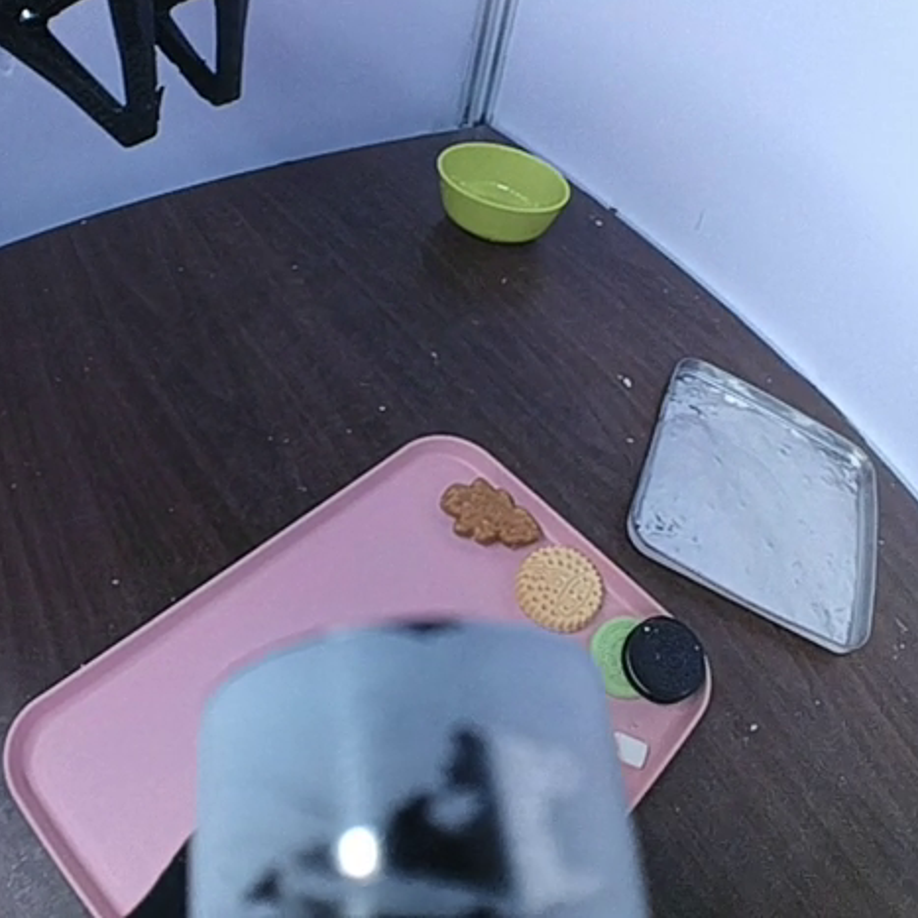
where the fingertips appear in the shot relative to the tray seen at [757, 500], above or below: Below.
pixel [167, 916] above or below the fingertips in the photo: Below.
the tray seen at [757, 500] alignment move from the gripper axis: 10.3 inches to the right, then 4.2 inches down.
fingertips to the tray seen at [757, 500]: 15.8 inches.
